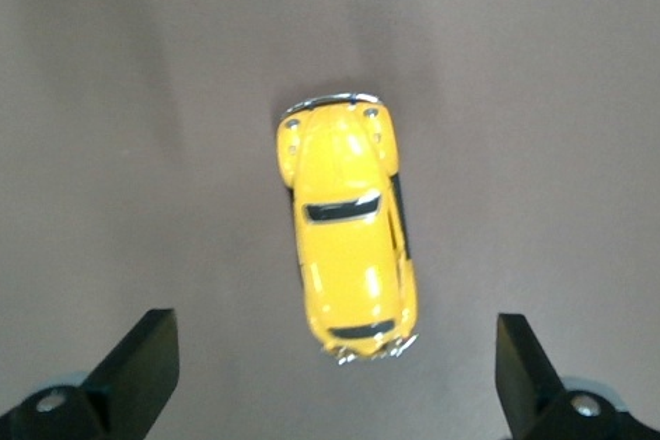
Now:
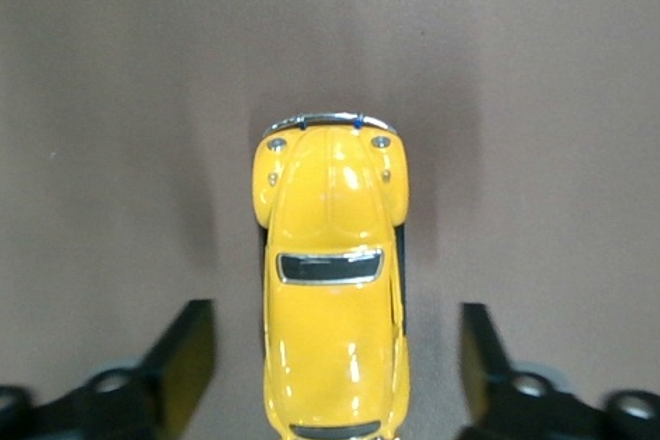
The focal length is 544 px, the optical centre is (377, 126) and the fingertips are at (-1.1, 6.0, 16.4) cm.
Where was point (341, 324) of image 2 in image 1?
[356, 250]
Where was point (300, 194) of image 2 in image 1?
[315, 159]
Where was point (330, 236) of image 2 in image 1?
[340, 187]
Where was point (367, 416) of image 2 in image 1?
[384, 317]
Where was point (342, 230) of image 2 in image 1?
[349, 182]
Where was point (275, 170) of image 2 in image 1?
[293, 143]
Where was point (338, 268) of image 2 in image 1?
[348, 210]
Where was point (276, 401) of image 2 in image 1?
[316, 317]
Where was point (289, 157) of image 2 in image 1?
[303, 132]
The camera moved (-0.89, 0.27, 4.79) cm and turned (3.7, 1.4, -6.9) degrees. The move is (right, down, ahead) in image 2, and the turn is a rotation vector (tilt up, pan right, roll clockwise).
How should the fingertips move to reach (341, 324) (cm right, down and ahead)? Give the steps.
In image 1: (356, 250)
Lens distortion: small
With the camera's turn undone = (356, 250) rotated by (-3.7, -1.4, 6.9) degrees = (325, 283)
Shift in y = 283 - 324 = -41 px
Pixels from centre = 283 - 126 = 157 px
Depth = (focal length × move down - pixels from centre × move ahead) / shift = (544 × 0.27 - 157 × 4.79) / (-41) = (146.88 - 752.03) / (-41) = -605.15 / (-41) = 14.8 cm
Right of the camera = (x - centre x) × depth / focal length = (341 - 377) × 14.8 / 544 = -1.0 cm
Down from the camera = (y - centre y) × depth / focal length = (324 - 126) × 14.8 / 544 = 5.4 cm
Offset = (right, down, depth) - fingertips = (-1.0, 5.4, 14.8) - (-1.1, 6.0, 16.4) = (0.1, -0.6, -1.6) cm
If I closed now, would that point be between the fingertips? yes
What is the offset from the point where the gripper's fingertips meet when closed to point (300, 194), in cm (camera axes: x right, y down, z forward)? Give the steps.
In image 1: (315, 159)
Lens distortion: small
With the camera's turn undone = (315, 159) rotated by (-3.7, -1.4, 6.9) degrees = (295, 186)
Shift in y = 186 - 194 = -8 px, too small to triangulate
Depth by eye ≈ 15.4 cm
Right of the camera = (x - centre x) × depth / focal length = (300 - 377) × 15.4 / 544 = -2.2 cm
Down from the camera = (y - centre y) × depth / focal length = (194 - 126) × 15.4 / 544 = 1.9 cm
Offset = (right, down, depth) - fingertips = (-2.2, 1.9, 15.4) - (-1.1, 6.0, 16.4) = (-1.1, -4.1, -1.0) cm
If I closed now, would that point be between the fingertips? no
